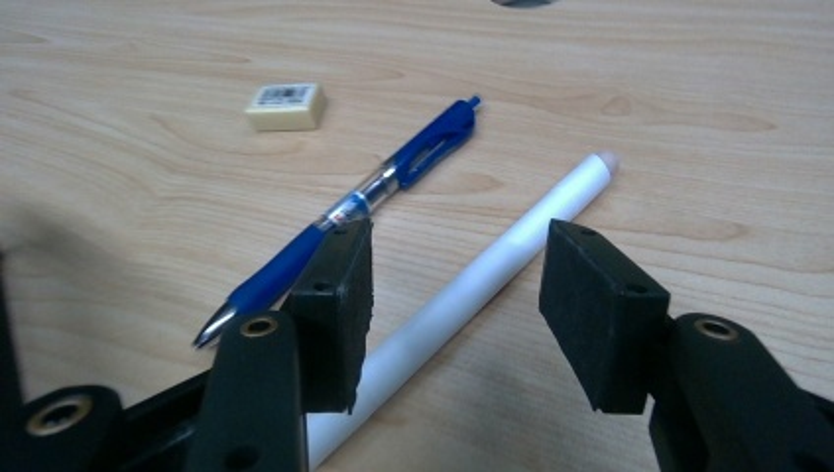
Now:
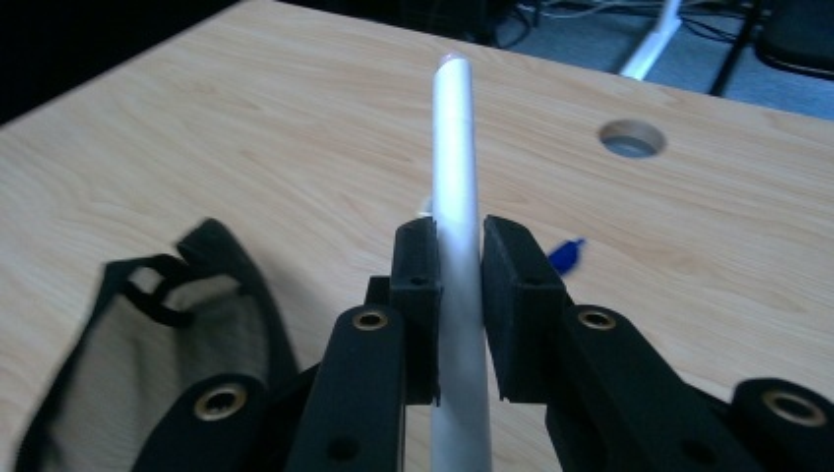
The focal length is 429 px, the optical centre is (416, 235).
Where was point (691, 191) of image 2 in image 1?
[607, 28]
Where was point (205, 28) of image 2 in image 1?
out of view
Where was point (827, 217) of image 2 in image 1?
[773, 24]
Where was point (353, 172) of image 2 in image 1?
[169, 87]
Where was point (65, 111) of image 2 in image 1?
out of view
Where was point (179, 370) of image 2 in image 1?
out of view
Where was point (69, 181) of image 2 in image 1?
out of view
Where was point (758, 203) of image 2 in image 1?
[690, 25]
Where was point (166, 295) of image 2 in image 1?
out of view
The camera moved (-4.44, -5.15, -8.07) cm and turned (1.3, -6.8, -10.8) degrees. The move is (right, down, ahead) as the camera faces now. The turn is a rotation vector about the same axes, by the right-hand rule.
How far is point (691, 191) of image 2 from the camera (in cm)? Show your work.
Match in image 1: (607, 28)
Lens distortion: small
Corrected for the turn = (607, 28) rotated by (-1.3, 6.8, 10.8) degrees = (707, 73)
Shift in y = 73 - 191 = -118 px
Pixels from centre = 73 - 235 = -162 px
Depth = (focal length * move down - pixels from centre * move ahead) / shift = (429 * (-5.15) - (-162) * (-8.07)) / (-118) = (-2209.35 - 1307.34) / (-118) = -3516.69 / (-118) = 29.8 cm
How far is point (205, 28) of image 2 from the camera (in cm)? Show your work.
Match in image 1: out of view, so can't triangulate
Estimated depth: about 55.4 cm
